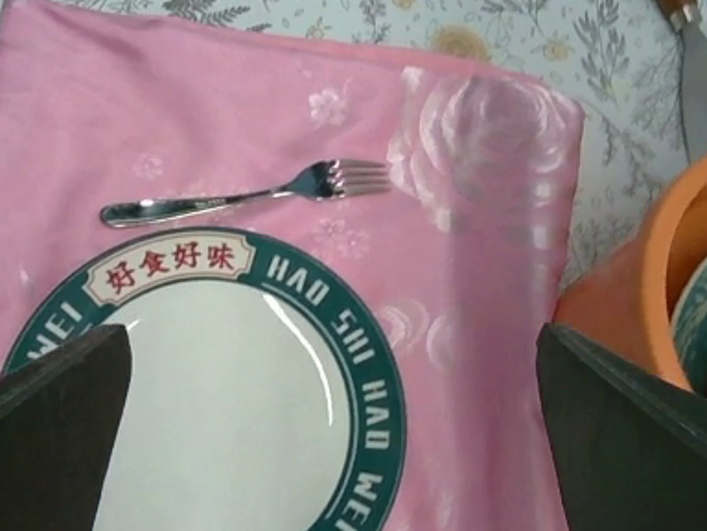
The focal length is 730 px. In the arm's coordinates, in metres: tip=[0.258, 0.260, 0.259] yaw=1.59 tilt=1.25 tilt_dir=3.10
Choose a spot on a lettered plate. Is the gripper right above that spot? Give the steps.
Lettered plate: pixel (256, 467)
Where the gripper would land: (263, 453)
Gap right in the picture ≈ -0.003 m
Gap up in the picture ≈ -0.007 m
Picture right, in the arm's axes = (cos(yaw), sin(yaw)) = (cos(1.59), sin(1.59)) = (-0.019, 1.000)
Picture up, in the arm's axes = (-sin(yaw), cos(yaw)) = (-1.000, -0.019)
Move = gap right * picture right + gap up * picture up = -0.003 * (-0.019, 1.000) + (-0.007) * (-1.000, -0.019) = (0.007, -0.003) m
New position = tip + move = (0.258, 0.260) + (0.007, -0.003) = (0.265, 0.257) m
Distance to move = sqrt(0.007^2 + (-0.003)^2) = 0.008 m
Lined up (within 0.02 m)? 0.008 < 0.02, so yes
